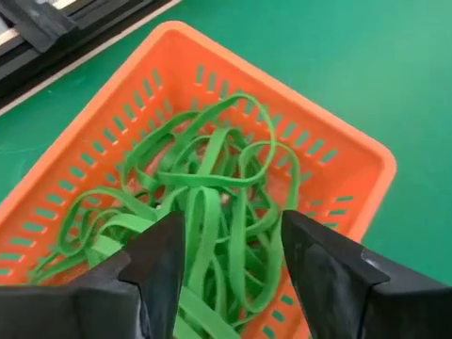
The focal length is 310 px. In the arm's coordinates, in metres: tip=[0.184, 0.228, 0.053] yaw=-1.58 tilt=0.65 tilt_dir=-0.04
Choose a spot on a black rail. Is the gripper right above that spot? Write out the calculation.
Black rail: pixel (62, 20)
Where the gripper would land: (227, 233)
Gap right in the image ~ -0.092 m
Gap up in the image ~ 0.123 m
Image right, in the arm's axes = (cos(yaw), sin(yaw)) = (cos(-1.58), sin(-1.58)) = (-0.009, -1.000)
Image up, in the arm's axes = (-sin(yaw), cos(yaw)) = (1.000, -0.009)
Move = gap right * image right + gap up * image up = -0.092 * (-0.009, -1.000) + 0.123 * (1.000, -0.009) = (0.124, 0.091) m
Target = tip + move = (0.184, 0.228) + (0.124, 0.091) = (0.308, 0.319) m
Length of the move = sqrt(0.124**2 + 0.091**2) = 0.154 m
Lined up (within 0.02 m)? 0.154 >= 0.02, so no
